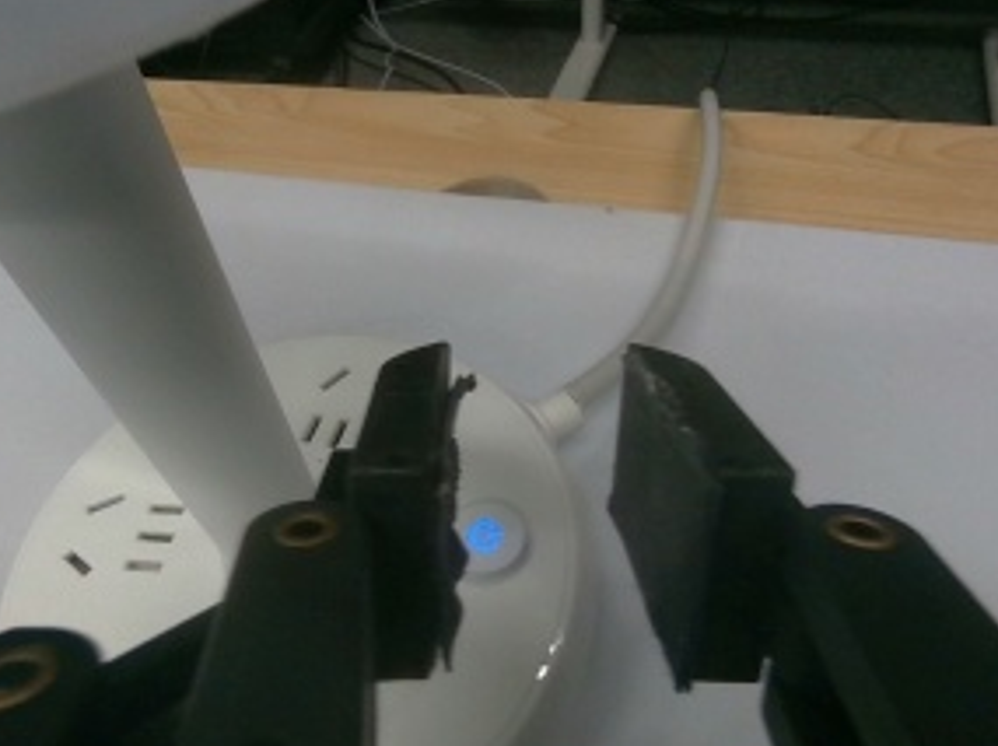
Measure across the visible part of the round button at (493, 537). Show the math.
True size ~ 1.4 cm
Endpoints: (485, 500), (500, 569)
Size in pixels = sqrt((500 - 485)**2 + (569 - 500)**2) = 71 px
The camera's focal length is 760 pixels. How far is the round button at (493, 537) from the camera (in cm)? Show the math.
Distance = focal length * true size / size in pixels = 760 * 1.4 / 71 = 15.0 cm
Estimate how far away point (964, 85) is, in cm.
143.9
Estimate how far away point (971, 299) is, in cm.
21.6
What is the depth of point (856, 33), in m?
1.590
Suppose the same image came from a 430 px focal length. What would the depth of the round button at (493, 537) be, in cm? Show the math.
Distance = focal length * true size / size in pixels = 430 * 1.4 / 71 = 8.5 cm
